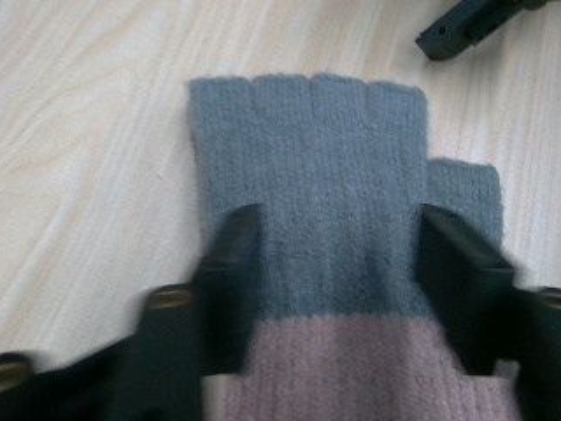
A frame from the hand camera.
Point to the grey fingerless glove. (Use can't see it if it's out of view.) (332, 202)
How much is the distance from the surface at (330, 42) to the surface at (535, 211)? 0.121 m
